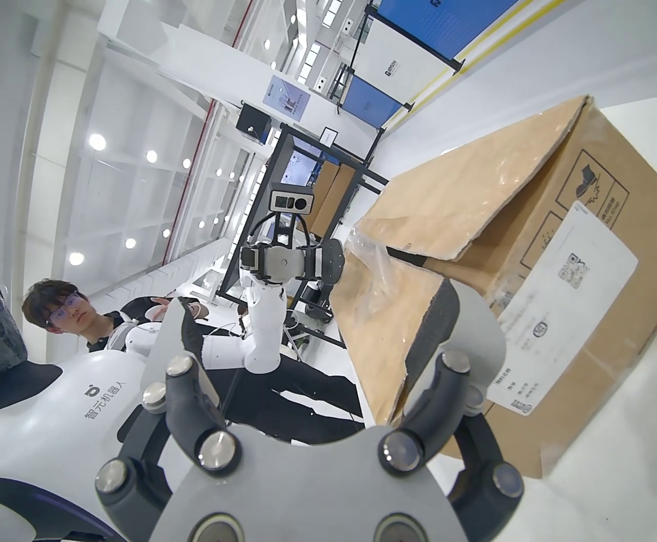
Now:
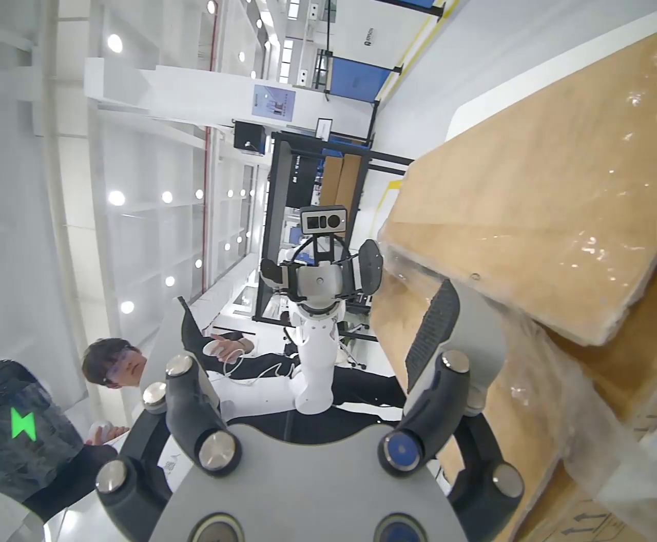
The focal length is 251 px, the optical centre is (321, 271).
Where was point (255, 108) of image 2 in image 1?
[268, 97]
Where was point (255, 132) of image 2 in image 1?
[261, 120]
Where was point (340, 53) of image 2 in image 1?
[361, 73]
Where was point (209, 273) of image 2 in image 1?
[175, 246]
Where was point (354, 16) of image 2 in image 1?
[383, 45]
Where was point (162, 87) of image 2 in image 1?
[179, 47]
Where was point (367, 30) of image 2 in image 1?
[391, 61]
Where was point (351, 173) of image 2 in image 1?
[343, 183]
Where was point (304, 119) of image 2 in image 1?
[311, 123]
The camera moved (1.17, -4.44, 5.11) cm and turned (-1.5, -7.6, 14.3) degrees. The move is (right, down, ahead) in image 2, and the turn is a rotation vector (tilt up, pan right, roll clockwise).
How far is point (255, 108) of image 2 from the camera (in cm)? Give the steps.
Same point in image 1: (268, 97)
Lens distortion: too large to triangulate
Depth by eye ≈ 366.9 cm
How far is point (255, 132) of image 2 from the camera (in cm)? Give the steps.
Same point in image 1: (261, 120)
Lens distortion: small
Corrected for the turn = (261, 120) rotated by (1.5, 7.6, -14.3) degrees = (259, 131)
Disparity in x = 259 - 255 = 4 px, too small to triangulate
Depth by eye ≈ 382.6 cm
